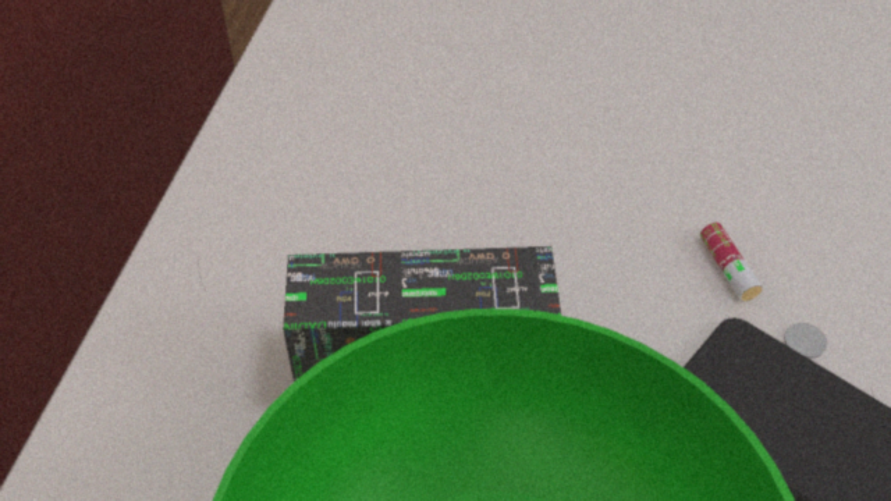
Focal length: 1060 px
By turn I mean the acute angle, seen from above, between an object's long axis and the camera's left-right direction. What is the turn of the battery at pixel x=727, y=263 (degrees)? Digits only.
72
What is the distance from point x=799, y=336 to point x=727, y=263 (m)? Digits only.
0.057
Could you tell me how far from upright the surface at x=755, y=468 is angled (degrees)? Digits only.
2
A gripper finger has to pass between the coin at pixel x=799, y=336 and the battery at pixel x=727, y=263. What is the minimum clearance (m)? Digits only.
0.025
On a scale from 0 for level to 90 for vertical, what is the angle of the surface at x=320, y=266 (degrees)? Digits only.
0
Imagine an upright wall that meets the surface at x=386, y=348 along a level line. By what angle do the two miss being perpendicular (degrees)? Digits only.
88
